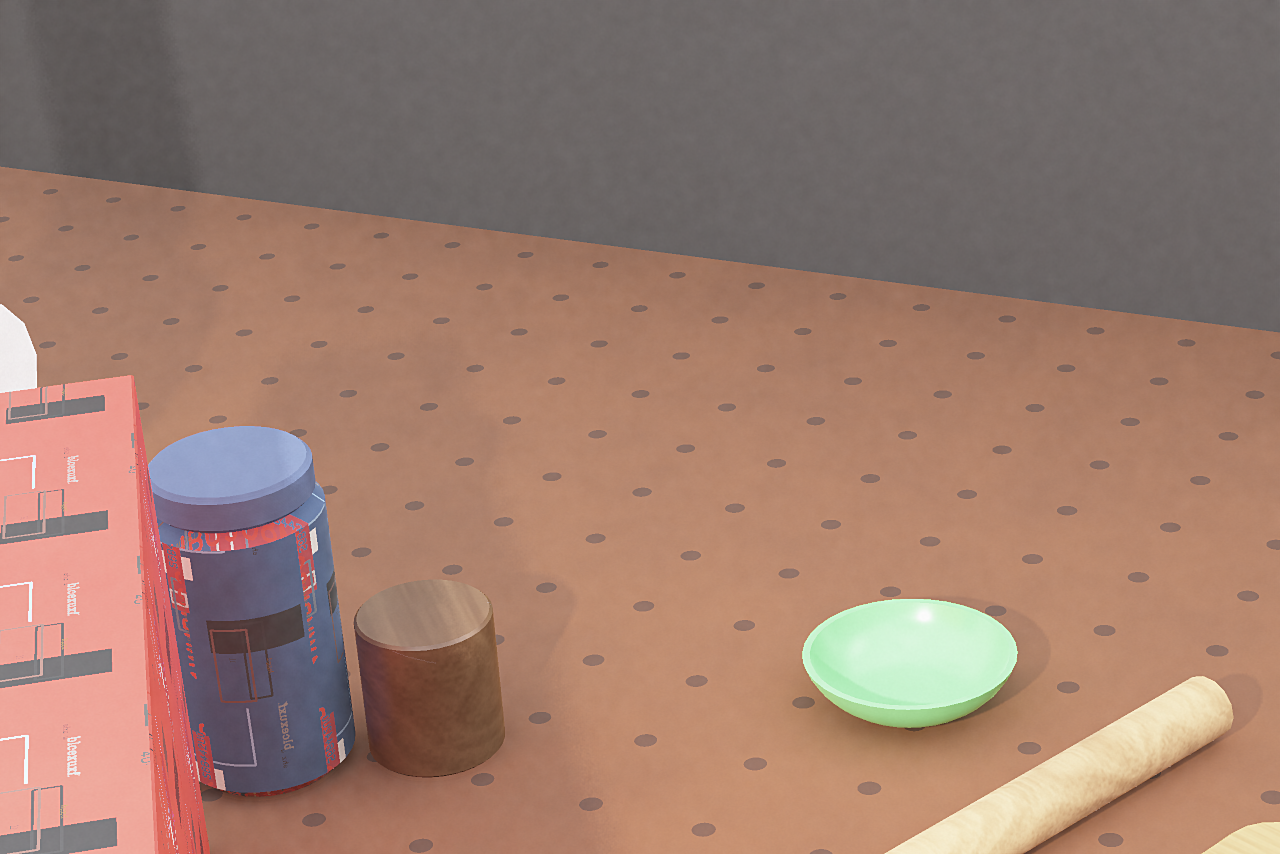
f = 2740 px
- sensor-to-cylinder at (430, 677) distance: 1.056 metres
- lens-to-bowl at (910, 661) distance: 1.124 metres
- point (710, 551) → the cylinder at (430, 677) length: 0.209 metres
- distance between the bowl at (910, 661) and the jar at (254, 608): 0.275 metres
